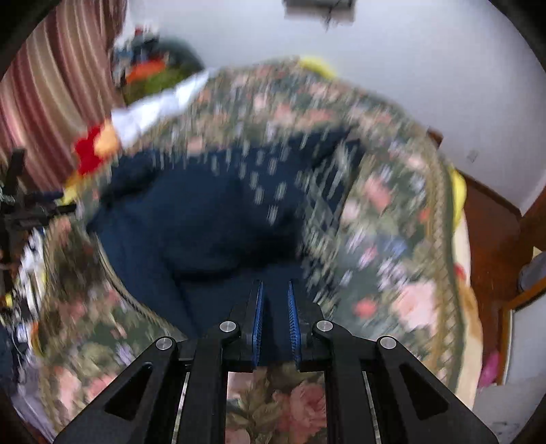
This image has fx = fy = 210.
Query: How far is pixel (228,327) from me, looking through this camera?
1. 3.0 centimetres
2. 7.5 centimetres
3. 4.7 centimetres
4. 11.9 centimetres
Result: 2. 7.5 centimetres
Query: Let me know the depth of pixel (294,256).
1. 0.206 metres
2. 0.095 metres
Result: 1. 0.206 metres
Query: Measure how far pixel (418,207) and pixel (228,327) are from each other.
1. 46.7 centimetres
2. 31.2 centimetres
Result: 2. 31.2 centimetres
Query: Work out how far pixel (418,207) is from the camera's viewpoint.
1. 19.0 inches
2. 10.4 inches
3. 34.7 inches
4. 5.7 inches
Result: 2. 10.4 inches
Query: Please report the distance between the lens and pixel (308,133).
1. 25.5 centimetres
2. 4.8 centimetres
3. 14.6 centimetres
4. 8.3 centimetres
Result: 1. 25.5 centimetres
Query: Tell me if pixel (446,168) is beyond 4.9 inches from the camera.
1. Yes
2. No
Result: 1. Yes
